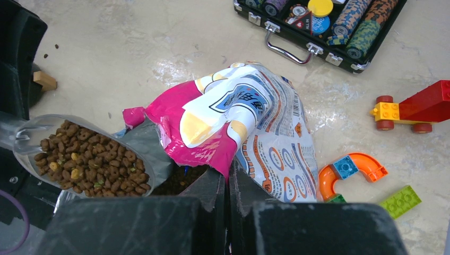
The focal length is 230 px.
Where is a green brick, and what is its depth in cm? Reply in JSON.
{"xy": [400, 201], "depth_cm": 38.8}
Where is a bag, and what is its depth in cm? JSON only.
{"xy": [239, 122], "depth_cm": 13.6}
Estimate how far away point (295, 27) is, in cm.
44.8
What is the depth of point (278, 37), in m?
0.491
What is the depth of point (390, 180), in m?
0.414
